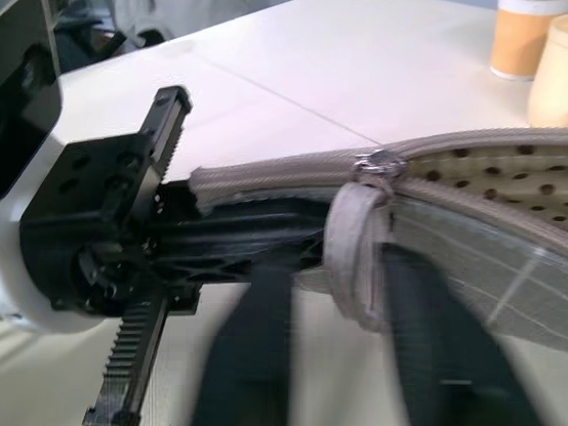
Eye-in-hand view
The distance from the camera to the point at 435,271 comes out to eight centimetres.
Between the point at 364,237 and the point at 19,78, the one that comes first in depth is the point at 364,237.
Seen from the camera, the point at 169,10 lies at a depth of one hundred six centimetres.
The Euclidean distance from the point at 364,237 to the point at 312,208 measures two centimetres.
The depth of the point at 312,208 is ten centimetres.
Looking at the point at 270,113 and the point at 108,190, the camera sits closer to the point at 108,190.
